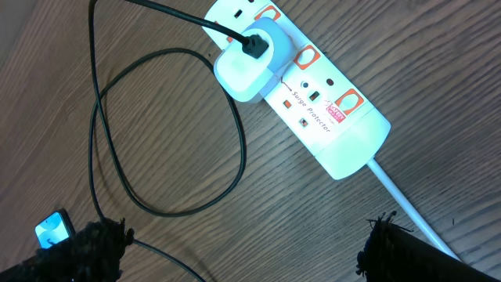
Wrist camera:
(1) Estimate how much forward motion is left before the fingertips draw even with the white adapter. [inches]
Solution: 5.6 in more.
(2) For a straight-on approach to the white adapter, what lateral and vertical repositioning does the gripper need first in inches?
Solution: You'd go 0.0 in to the right and 1.7 in up.
